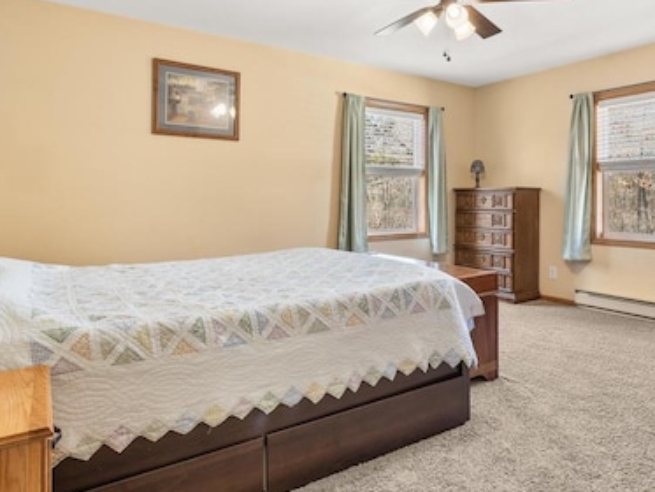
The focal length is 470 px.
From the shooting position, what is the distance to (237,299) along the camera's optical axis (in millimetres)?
1971

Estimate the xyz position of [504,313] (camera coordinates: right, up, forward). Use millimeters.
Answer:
(1716, -634, 4392)

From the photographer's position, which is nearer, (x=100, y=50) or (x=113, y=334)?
(x=113, y=334)

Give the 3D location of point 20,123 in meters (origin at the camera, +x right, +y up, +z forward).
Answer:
(-2.04, 0.84, 3.27)

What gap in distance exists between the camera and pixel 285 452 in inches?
73.8

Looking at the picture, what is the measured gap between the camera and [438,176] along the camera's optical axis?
5.09m

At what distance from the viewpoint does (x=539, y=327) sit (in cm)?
391

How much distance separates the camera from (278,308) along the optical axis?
1.86 m

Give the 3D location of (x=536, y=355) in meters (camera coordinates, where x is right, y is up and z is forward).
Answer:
(1.49, -0.76, 3.25)

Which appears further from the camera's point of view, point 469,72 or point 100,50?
point 469,72

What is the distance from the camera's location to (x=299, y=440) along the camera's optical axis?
6.23 feet

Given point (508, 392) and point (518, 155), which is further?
point (518, 155)

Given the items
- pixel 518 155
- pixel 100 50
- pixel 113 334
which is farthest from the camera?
pixel 518 155

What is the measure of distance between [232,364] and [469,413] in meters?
1.32

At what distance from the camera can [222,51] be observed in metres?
3.89

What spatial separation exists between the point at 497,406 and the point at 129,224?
2856 mm

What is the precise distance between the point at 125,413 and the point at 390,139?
13.4 feet

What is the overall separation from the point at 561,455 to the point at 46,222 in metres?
3.42

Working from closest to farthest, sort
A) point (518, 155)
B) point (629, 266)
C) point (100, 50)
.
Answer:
point (100, 50) < point (629, 266) < point (518, 155)

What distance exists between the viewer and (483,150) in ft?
17.9

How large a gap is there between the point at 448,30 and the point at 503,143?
2039mm

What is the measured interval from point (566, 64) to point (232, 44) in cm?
332

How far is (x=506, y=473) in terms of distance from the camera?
1.94 m
